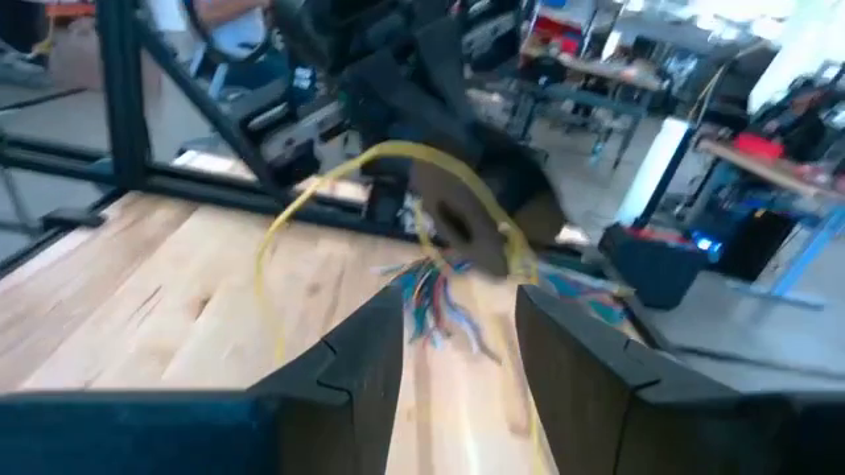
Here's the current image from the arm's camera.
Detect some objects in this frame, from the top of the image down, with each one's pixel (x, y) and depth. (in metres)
1. red box: [569, 37]; 4.090 m
2. wooden desk: [631, 75]; 3.744 m
3. red box: [769, 151]; 2.851 m
4. wooden desk: [782, 173]; 2.402 m
5. black computer tower: [755, 239]; 2.607 m
6. wooden desk: [160, 294]; 0.430 m
7. colorful wire bundle: [433, 313]; 0.496 m

